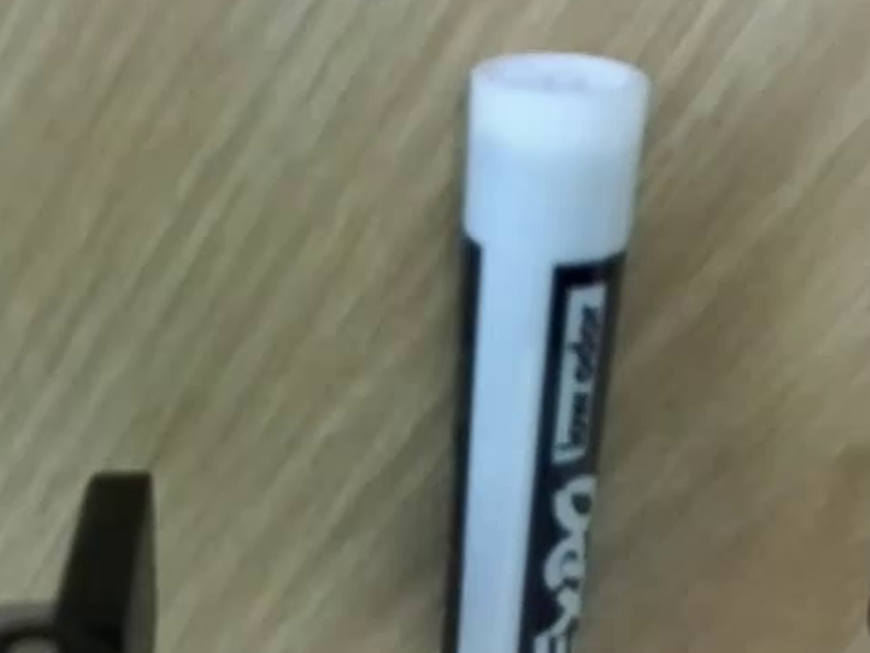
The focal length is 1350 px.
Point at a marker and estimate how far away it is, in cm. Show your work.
Pixel: (553, 99)
Edges: (457, 432), (599, 451)
Size in pixels = √((599 - 457)² + (451 - 432)²) = 143 px
Physical size ≈ 1.6 cm
Distance from the camera = focal length · physical size / size in pixels = 1350 · 1.6 / 143 = 15.1 cm
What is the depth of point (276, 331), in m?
0.164
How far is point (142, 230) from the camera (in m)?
0.158
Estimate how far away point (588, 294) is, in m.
0.145
